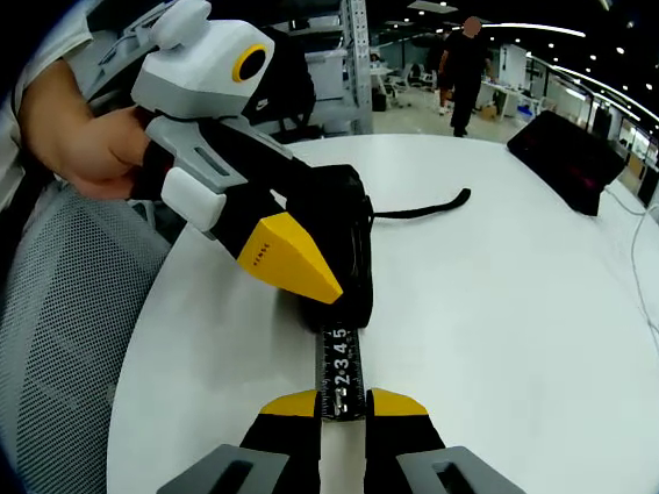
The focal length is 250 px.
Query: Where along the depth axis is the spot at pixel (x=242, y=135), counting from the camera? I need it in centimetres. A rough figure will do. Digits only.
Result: 15
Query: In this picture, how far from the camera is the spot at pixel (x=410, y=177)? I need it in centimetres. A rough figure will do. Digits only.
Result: 29
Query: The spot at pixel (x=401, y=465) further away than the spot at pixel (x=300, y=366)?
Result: No
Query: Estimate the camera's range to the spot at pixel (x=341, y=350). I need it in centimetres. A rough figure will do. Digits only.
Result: 12
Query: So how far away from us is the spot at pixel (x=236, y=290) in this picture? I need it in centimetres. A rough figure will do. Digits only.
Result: 19
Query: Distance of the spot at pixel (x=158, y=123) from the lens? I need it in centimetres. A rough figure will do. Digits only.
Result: 9
